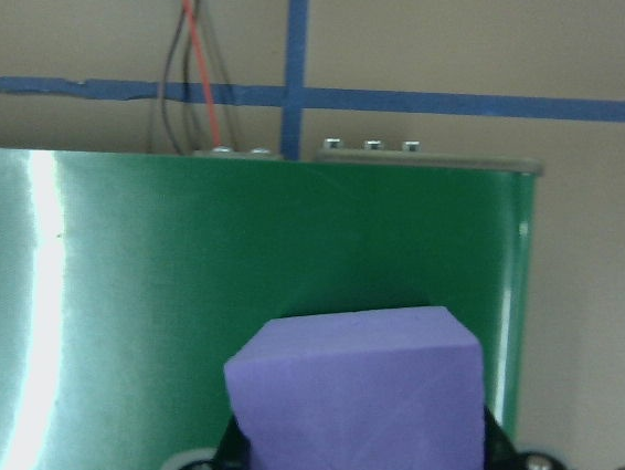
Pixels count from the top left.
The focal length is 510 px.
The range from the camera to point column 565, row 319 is 10 inches.
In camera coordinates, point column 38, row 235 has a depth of 7 inches.
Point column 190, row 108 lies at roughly 10 inches from the camera.
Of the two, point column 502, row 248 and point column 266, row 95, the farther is point column 266, row 95.
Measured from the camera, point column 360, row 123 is 10 inches away.
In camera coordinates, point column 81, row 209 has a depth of 7 inches.
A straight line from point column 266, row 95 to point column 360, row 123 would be 2 inches long.
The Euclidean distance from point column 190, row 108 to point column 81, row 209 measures 4 inches.
